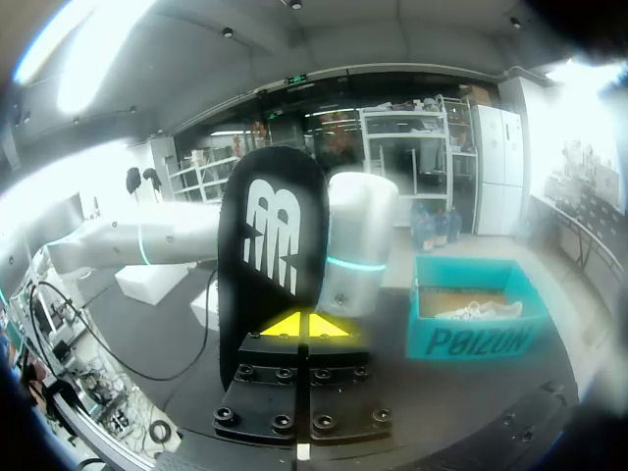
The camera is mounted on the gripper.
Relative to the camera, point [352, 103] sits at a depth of 2.63 m.
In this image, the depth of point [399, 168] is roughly 2.52 m.
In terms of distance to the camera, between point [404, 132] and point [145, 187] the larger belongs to point [145, 187].
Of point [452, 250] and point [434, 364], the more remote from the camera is point [452, 250].
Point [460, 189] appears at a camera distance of 2.24 m.
